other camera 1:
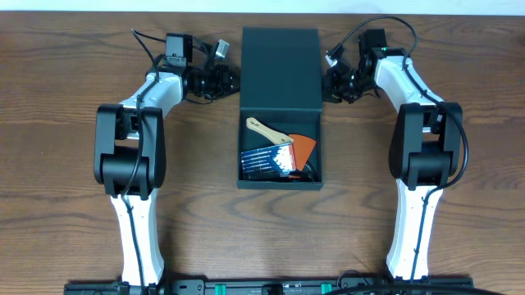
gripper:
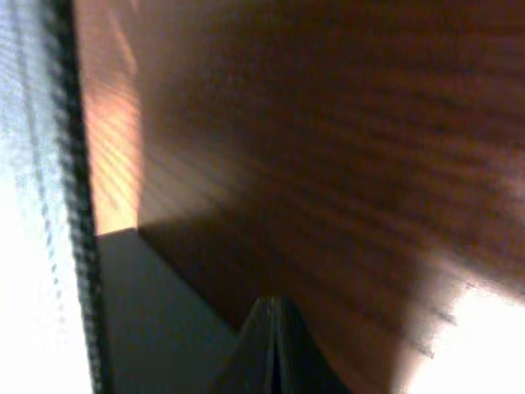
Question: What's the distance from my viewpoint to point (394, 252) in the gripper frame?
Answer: 10.4 centimetres

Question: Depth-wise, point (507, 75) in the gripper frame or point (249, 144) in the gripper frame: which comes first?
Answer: point (507, 75) in the gripper frame

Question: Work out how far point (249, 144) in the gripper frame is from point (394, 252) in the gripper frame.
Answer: 7.2 centimetres

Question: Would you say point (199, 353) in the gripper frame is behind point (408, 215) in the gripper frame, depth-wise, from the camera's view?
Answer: yes

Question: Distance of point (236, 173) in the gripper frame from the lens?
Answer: 15.8 centimetres

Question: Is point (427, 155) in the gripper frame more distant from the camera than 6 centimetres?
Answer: yes

